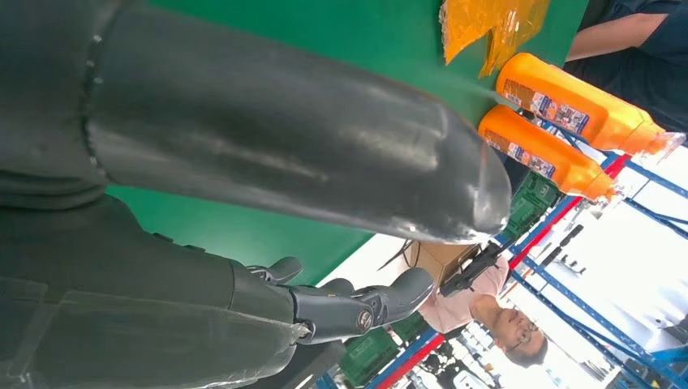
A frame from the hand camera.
Tell me the distance between the camera and the spot at (x=572, y=166). Answer in cm.
65.7 cm
